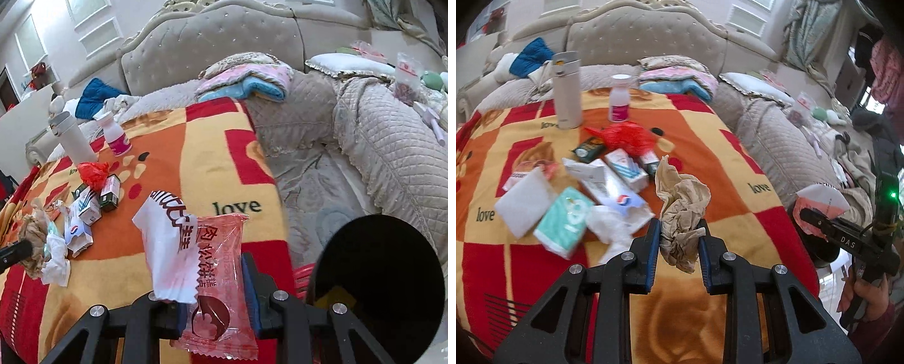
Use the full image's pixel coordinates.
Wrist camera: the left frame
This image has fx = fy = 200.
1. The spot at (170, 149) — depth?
Around 36.6 centimetres.
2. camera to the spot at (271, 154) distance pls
109.6 centimetres from the camera.
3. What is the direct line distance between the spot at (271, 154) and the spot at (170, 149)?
That's roughly 82.3 centimetres.
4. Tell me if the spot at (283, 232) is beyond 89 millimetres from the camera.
yes
